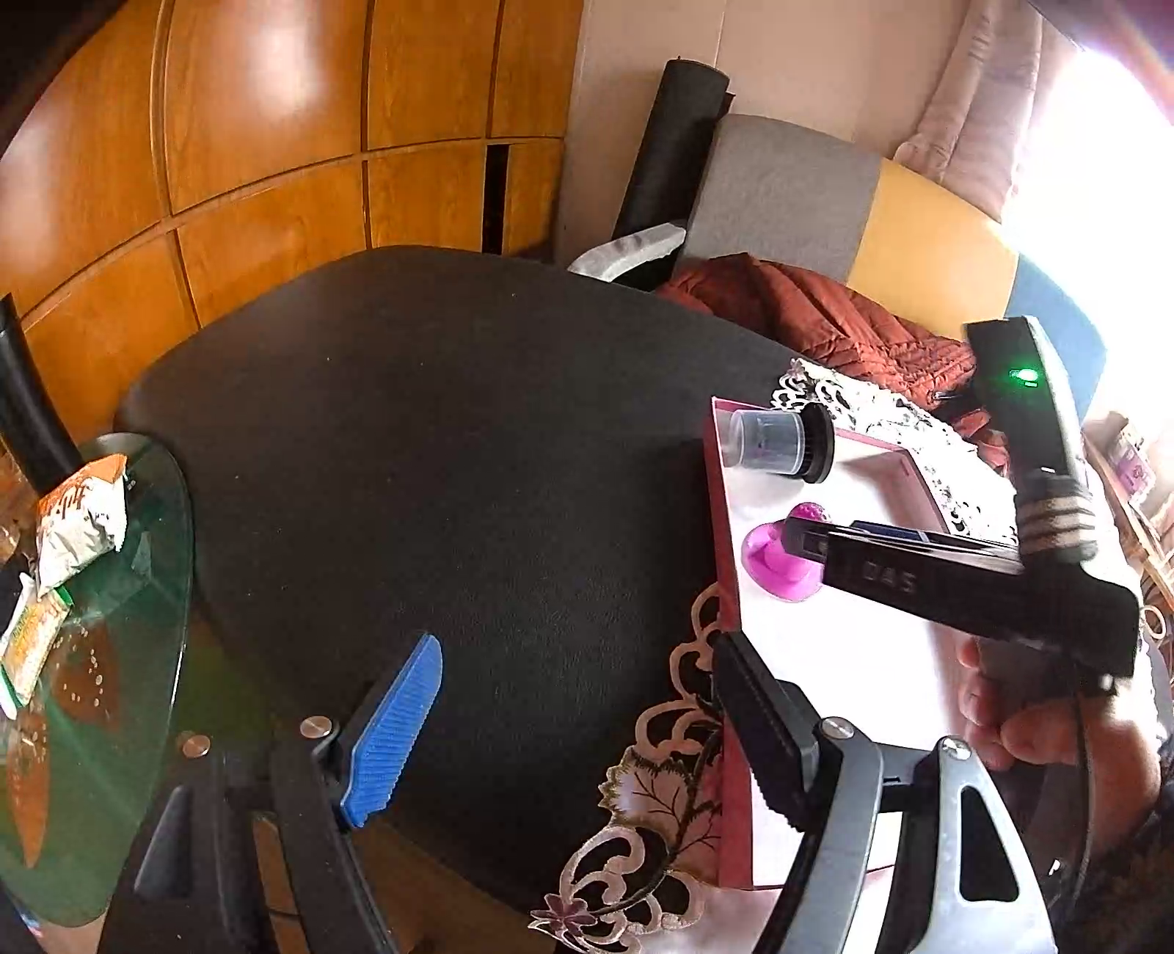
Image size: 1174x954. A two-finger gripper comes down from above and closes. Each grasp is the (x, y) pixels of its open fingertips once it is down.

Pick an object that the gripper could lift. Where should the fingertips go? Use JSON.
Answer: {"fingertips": [[684, 475], [734, 485]]}

